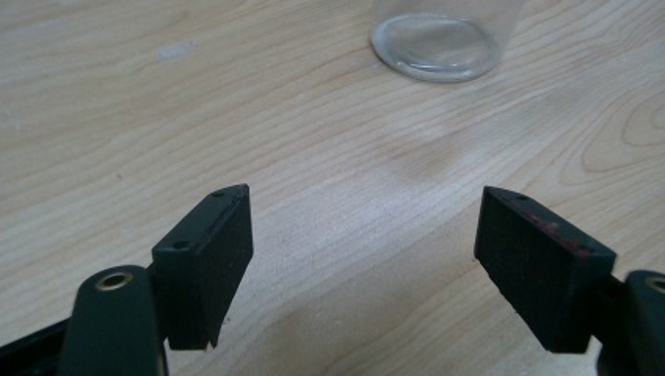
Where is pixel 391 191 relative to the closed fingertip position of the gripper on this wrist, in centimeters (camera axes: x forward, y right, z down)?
(3.7, 1.6, -0.6)

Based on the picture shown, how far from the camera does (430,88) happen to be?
187 mm

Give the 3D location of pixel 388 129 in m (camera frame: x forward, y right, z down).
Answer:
(0.170, 0.028, -0.030)

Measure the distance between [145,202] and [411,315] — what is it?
12.0 cm

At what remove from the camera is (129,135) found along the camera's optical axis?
16.9cm

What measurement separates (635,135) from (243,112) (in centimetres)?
19.7

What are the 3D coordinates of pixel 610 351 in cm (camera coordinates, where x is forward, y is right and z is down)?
(6.2, 5.1, 3.0)

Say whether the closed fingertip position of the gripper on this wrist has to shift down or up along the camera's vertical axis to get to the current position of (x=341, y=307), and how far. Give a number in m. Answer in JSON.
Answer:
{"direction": "down", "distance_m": 0.036}

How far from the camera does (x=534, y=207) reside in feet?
0.270

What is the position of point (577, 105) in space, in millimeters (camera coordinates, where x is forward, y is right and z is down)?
(179, 130, -44)

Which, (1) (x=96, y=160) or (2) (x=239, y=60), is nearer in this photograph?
(1) (x=96, y=160)

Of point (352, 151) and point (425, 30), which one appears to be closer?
point (352, 151)

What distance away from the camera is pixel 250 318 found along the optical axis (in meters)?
0.121

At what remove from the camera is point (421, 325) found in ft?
0.392

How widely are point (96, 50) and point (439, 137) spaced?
211mm

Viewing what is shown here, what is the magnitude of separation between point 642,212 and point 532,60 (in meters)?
0.104

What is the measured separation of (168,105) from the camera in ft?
0.593

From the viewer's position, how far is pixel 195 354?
115mm

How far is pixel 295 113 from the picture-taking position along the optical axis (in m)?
0.177

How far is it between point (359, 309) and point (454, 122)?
4.15 inches

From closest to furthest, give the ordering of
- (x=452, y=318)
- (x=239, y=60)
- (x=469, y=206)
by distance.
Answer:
(x=452, y=318) < (x=469, y=206) < (x=239, y=60)

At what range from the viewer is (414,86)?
0.616 ft

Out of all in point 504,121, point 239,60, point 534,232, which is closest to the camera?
point 534,232

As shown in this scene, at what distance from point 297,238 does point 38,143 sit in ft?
0.463

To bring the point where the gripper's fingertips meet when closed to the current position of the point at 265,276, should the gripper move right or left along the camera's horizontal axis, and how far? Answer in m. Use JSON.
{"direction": "left", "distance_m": 0.035}

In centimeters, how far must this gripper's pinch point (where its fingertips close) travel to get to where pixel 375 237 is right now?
2.9

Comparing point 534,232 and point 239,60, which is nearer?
point 534,232
